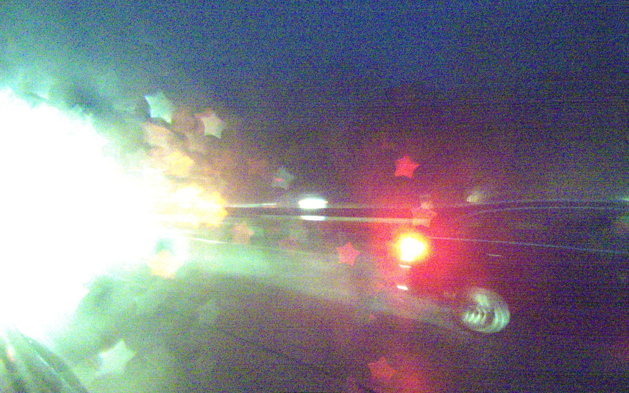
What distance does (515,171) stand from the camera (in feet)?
84.9

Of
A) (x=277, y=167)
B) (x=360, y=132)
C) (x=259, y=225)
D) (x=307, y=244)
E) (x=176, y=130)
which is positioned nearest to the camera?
(x=307, y=244)

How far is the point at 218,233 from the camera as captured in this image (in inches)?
505

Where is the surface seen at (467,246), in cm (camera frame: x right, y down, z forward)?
(172, 54, 355)

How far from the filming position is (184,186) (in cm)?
2852

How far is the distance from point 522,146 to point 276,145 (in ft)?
81.1

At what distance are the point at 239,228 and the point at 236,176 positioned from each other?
33.8 meters

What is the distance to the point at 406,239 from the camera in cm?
407

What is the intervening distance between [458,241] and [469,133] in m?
25.9

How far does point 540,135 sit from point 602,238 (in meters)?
27.8

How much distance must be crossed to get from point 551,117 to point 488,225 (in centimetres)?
2753

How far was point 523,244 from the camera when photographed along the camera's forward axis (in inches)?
136

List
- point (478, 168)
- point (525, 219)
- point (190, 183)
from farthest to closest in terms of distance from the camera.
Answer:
point (190, 183) > point (478, 168) > point (525, 219)

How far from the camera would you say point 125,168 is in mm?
75827

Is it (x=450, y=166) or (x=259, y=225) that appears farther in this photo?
(x=450, y=166)

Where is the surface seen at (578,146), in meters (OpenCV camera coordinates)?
(18.19, -3.20, 22.13)

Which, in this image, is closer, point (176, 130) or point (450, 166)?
point (450, 166)

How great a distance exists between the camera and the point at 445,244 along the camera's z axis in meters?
3.67

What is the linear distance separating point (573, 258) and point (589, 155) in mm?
25780

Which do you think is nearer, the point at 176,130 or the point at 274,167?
the point at 274,167

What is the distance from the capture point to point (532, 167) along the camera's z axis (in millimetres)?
21538

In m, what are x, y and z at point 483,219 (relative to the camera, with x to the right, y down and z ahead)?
(2.03, 0.27, 3.83)

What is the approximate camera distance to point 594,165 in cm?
2100
